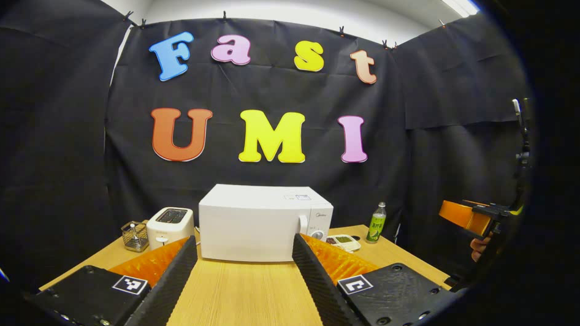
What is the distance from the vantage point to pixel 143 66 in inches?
29.60

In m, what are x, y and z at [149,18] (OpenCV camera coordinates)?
(-0.892, -1.161, 0.725)

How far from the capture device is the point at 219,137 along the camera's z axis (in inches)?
37.62

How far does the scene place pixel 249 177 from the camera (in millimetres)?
1009

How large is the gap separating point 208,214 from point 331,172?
753 mm

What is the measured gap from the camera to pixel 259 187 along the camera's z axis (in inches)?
32.76

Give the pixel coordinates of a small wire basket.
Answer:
(135, 235)

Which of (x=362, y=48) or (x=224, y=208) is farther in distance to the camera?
(x=362, y=48)

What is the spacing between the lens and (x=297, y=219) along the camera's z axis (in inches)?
23.51

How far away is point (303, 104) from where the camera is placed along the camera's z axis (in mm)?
1082

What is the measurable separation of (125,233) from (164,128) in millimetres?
627

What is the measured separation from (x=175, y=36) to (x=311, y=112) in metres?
1.01

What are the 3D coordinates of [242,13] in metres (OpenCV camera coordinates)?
(-0.247, -1.155, 0.932)

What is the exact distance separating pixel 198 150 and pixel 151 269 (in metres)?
0.94

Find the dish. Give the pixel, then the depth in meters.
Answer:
(346,242), 0.798 meters

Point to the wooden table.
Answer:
(238, 310)

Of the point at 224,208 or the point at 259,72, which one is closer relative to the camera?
the point at 224,208

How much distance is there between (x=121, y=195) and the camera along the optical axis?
2.408 ft

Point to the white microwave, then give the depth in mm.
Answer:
[257, 223], 574 mm

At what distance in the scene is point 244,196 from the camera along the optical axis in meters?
0.68

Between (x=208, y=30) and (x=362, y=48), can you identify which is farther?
(x=362, y=48)

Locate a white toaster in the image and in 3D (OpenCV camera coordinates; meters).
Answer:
(170, 223), at (-0.368, 0.229, 0.510)
